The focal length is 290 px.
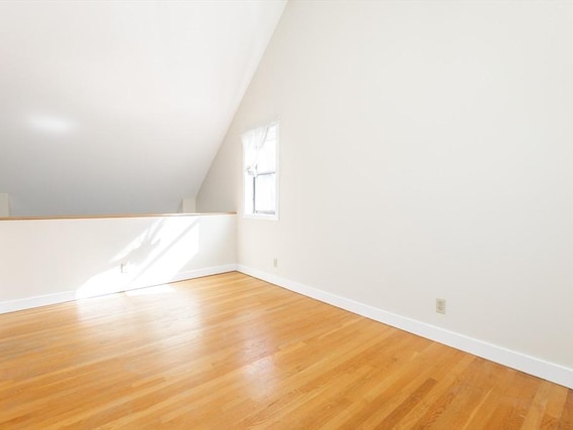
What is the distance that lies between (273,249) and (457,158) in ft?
7.91

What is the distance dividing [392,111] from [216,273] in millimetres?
3218

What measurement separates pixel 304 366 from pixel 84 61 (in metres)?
3.66

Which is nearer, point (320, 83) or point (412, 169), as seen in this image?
point (412, 169)

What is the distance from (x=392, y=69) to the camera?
248 centimetres

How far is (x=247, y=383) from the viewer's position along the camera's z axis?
175cm

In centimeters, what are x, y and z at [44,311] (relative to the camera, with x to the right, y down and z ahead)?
(-239, 96, 292)

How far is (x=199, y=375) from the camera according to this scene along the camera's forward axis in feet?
6.05

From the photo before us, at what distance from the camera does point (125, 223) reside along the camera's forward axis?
357 cm

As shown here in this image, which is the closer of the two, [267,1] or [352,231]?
[352,231]

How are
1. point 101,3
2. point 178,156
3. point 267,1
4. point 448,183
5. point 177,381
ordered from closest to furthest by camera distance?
1. point 177,381
2. point 448,183
3. point 101,3
4. point 267,1
5. point 178,156

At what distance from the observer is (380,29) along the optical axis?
8.40 ft

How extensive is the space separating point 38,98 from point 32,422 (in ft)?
10.7

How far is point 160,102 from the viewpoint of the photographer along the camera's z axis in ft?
12.9

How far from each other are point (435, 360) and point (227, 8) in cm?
400

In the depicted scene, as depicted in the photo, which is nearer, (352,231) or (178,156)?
(352,231)

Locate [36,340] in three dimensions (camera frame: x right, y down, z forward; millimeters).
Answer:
(-1956, 987, 2319)

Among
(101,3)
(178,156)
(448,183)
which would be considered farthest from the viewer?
(178,156)

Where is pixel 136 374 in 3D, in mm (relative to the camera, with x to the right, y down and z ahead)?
(-948, 1007, 1862)

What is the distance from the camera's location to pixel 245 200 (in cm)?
444

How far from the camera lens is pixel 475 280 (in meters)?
2.07

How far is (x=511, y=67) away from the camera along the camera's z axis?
1.85 meters

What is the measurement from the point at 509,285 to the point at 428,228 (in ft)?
2.08
